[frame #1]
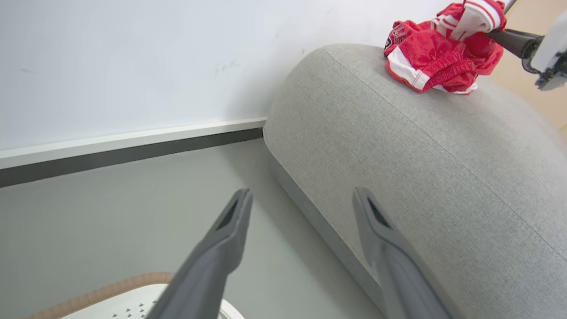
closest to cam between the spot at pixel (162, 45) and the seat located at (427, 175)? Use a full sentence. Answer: Comparing the spot at pixel (162, 45) and the seat located at (427, 175), the smaller distance from the camera belongs to the seat located at (427, 175).
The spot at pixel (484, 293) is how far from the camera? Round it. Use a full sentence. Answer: The picture puts the spot at pixel (484, 293) at a depth of 28 cm.
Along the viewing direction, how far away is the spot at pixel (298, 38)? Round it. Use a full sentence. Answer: From where the picture was taken, the spot at pixel (298, 38) is about 57 cm away.
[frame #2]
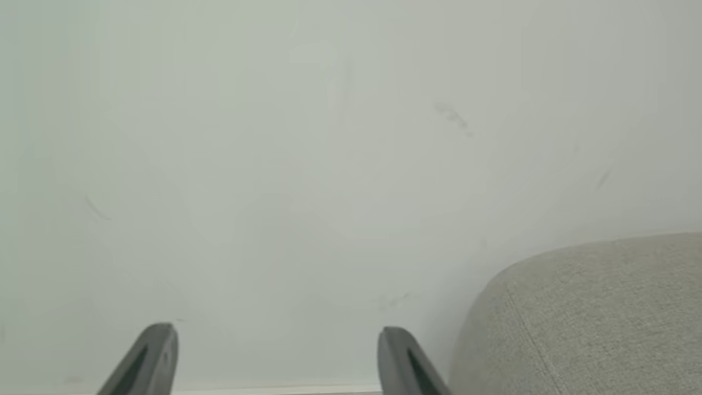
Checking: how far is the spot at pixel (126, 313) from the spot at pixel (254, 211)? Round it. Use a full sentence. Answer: Measured in 3D, the distance from the spot at pixel (126, 313) to the spot at pixel (254, 211) is 24 cm.
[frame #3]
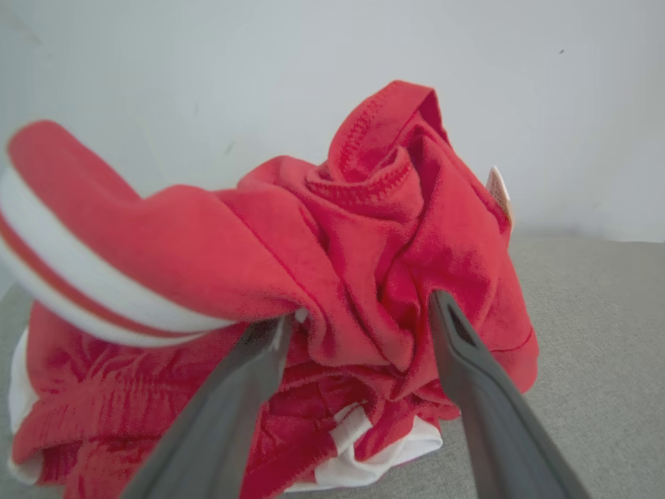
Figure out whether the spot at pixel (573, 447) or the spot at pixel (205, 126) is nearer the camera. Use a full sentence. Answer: In the depth comparison of the spot at pixel (205, 126) and the spot at pixel (573, 447), the closer one is the spot at pixel (573, 447).
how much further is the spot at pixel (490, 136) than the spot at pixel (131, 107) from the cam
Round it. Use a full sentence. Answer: In this image, the spot at pixel (490, 136) is behind the spot at pixel (131, 107) by roughly 9 cm.
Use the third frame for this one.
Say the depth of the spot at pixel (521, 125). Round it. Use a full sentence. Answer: The spot at pixel (521, 125) appears at a camera distance of 41 cm.
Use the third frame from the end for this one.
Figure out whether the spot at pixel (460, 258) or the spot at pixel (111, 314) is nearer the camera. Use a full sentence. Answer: Between the spot at pixel (111, 314) and the spot at pixel (460, 258), the lens is nearest to the spot at pixel (111, 314).
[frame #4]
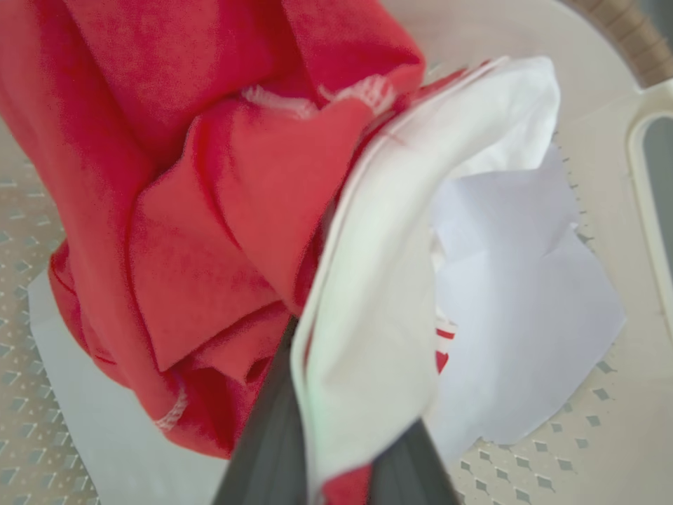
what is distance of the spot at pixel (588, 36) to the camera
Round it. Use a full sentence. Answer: The estimated depth of the spot at pixel (588, 36) from the camera is 12 cm.
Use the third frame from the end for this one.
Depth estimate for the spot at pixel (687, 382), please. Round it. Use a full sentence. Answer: The range from the camera to the spot at pixel (687, 382) is 30 cm.
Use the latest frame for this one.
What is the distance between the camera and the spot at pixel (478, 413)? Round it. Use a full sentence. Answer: The camera is separated from the spot at pixel (478, 413) by 20 cm.
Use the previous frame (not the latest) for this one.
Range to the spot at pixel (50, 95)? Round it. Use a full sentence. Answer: The spot at pixel (50, 95) appears at a camera distance of 30 cm.
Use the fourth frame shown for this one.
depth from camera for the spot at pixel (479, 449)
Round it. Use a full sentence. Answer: The camera sees the spot at pixel (479, 449) at a depth of 18 cm.
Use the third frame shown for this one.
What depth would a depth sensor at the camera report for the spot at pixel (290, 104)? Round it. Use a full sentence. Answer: From the lens, the spot at pixel (290, 104) is about 34 cm away.
